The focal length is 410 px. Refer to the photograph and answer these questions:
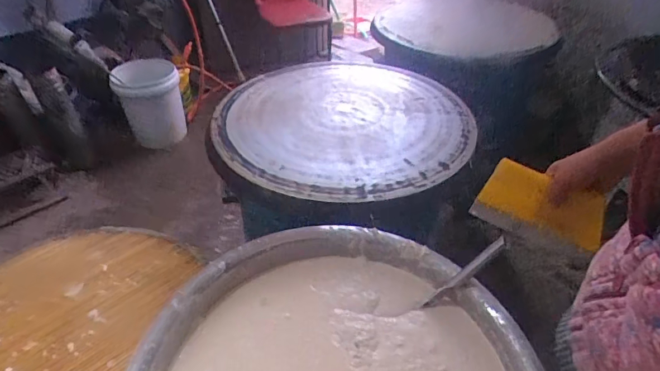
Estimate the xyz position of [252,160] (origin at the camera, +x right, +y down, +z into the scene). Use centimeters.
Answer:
(-16.9, -5.4, 90.2)

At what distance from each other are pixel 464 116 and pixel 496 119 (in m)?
0.59

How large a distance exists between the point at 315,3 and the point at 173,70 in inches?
42.03

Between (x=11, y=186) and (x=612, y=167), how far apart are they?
7.217 ft

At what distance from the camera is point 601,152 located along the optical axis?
0.55 metres

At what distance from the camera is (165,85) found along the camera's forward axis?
2193 millimetres

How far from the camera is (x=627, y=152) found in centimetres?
54.1

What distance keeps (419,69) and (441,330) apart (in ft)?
2.95

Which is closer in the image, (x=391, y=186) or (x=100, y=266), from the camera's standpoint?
(x=391, y=186)

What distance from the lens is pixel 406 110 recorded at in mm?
1034

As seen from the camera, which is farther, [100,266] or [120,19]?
[120,19]

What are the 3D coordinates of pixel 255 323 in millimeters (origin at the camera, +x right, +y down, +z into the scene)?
(-119, 220, 658)

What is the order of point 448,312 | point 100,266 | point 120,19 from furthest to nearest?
1. point 120,19
2. point 100,266
3. point 448,312

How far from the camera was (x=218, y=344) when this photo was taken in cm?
63.0

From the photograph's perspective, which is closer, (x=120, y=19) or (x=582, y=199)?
(x=582, y=199)

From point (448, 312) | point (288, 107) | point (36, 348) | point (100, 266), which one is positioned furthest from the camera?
point (288, 107)

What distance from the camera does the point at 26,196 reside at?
1864 millimetres

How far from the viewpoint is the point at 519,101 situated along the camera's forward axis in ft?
4.99

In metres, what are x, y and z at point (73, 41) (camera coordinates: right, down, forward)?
(-1.198, -0.675, 1.935)

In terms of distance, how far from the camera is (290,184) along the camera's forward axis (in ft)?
2.70

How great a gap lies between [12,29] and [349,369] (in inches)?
98.74

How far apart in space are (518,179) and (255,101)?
0.69 m

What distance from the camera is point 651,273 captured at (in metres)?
0.19
